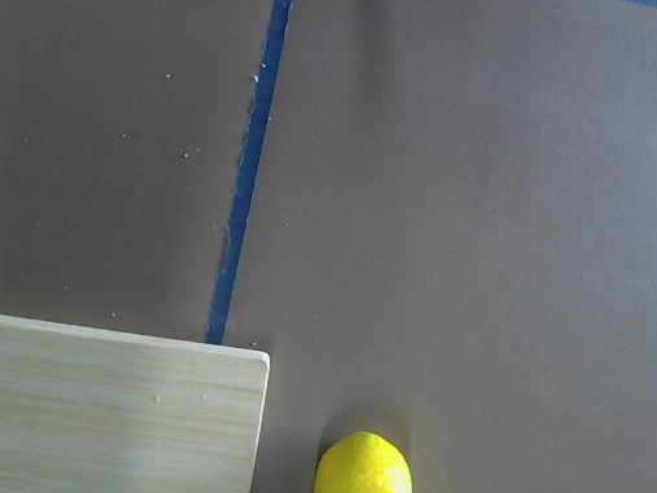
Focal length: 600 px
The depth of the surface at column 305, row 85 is 33.5 centimetres.
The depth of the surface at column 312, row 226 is 34.2 centimetres.
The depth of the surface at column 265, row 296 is 34.4 centimetres.
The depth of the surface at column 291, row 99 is 33.5 centimetres.
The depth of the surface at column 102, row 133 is 33.2 centimetres.
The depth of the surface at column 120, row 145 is 33.3 centimetres.
